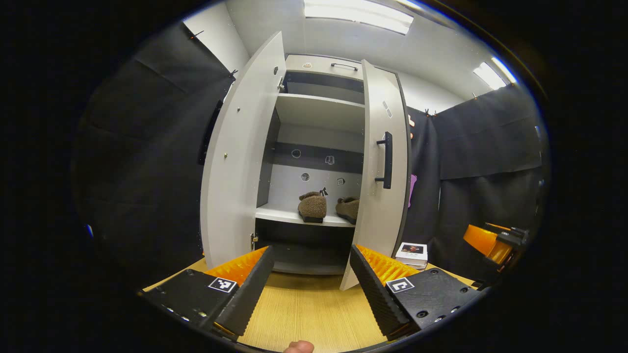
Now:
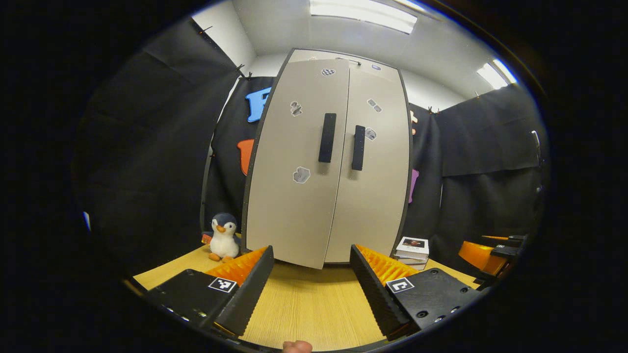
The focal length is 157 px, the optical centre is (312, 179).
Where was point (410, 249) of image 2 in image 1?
[409, 255]
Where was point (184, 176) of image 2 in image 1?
[181, 186]
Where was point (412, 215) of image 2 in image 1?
[411, 219]
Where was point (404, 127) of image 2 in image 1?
[401, 131]
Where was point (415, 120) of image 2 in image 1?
[412, 124]
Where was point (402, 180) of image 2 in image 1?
[401, 184]
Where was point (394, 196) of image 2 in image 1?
[394, 204]
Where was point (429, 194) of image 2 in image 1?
[428, 197]
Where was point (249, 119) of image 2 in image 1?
hidden
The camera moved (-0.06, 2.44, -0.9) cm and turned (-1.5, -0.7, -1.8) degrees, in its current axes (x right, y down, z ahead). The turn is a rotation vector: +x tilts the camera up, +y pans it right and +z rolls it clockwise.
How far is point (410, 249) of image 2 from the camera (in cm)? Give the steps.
Same point in image 1: (409, 255)
Lens distortion: too large to triangulate
Depth by eye: about 57.8 cm
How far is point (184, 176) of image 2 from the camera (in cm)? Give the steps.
Same point in image 1: (181, 186)
Lens distortion: too large to triangulate
Depth by eye: about 67.8 cm
